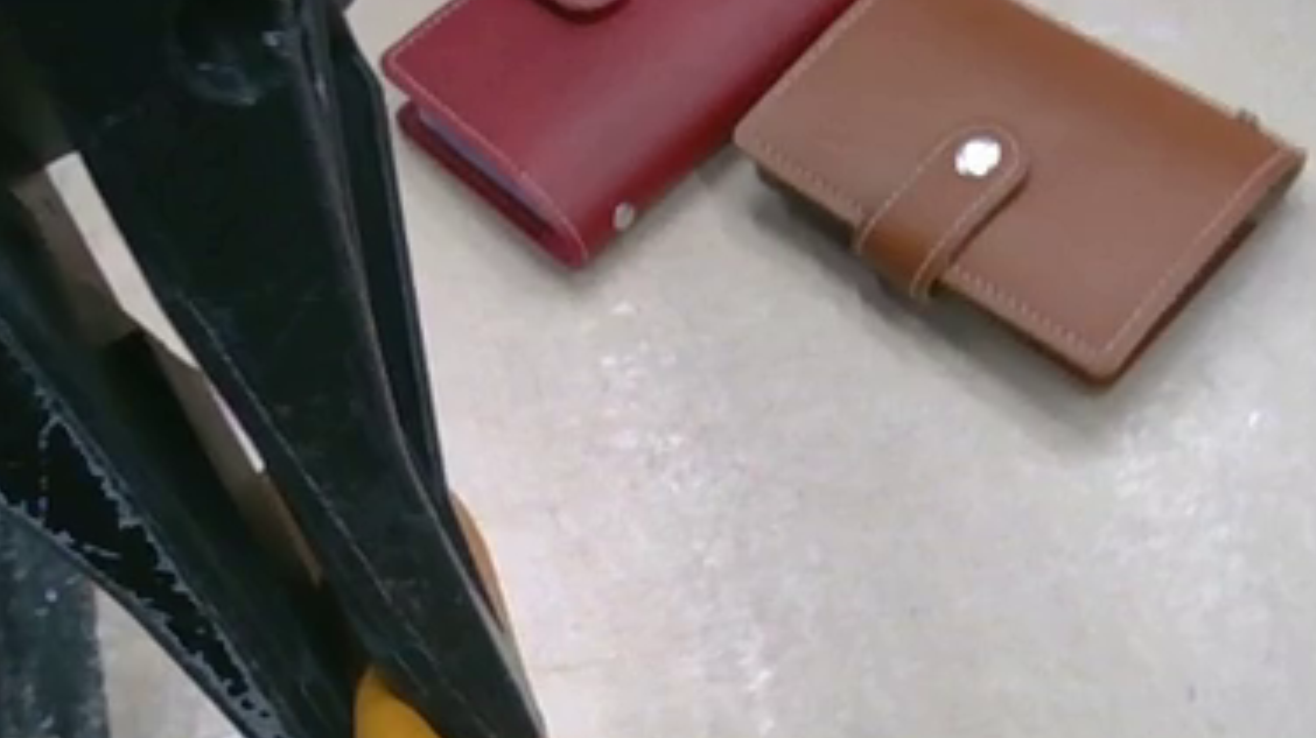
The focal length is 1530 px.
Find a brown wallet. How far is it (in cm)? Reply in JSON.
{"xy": [1041, 187], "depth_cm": 33.4}
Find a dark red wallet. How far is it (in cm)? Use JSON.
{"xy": [589, 71], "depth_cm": 36.8}
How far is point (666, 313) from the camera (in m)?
0.36
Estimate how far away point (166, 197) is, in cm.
10.9
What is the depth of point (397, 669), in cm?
14.0
